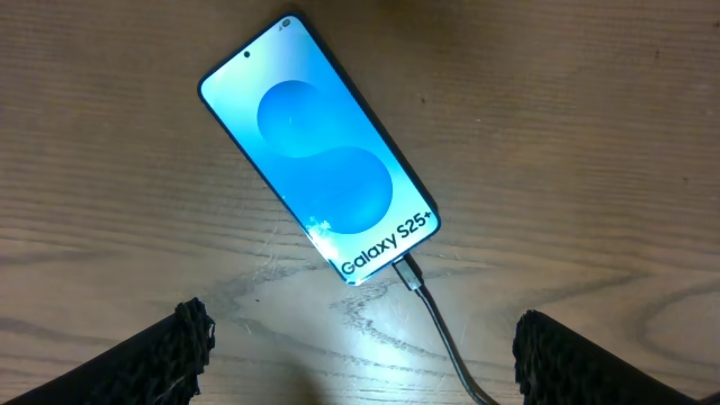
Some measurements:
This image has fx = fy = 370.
How much distance separates the camera from pixel (448, 81) (cm)? Just the number.
=> 22
Depth reading at pixel (172, 104) (cm)? Just the number.
=> 22
Please compare pixel (479, 194) and pixel (278, 44) and say which is nearer to the camera.
=> pixel (278, 44)
Please report the distance between the lens and pixel (452, 360). I need it in cm. Just the number.
=> 27
